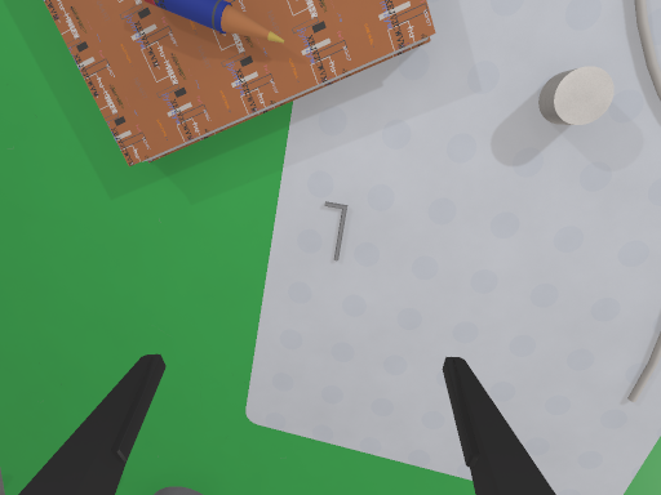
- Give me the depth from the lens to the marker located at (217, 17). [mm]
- That's 237 mm.
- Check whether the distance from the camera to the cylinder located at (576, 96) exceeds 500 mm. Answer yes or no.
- No.
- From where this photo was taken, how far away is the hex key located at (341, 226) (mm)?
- 311 mm, roughly.
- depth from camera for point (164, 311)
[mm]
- 364 mm from the camera.
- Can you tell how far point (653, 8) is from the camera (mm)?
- Roughly 244 mm from the viewpoint.
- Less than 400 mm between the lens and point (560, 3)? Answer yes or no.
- Yes.
